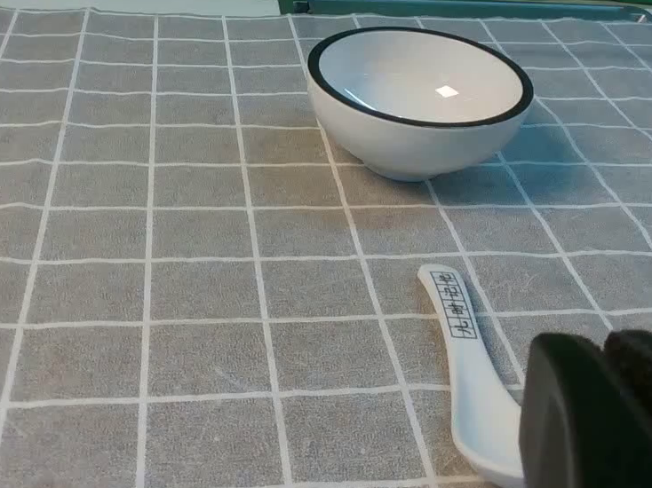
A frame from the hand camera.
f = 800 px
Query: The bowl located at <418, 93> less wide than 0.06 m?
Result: No
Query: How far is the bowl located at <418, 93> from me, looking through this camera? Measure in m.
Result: Roughly 0.45 m
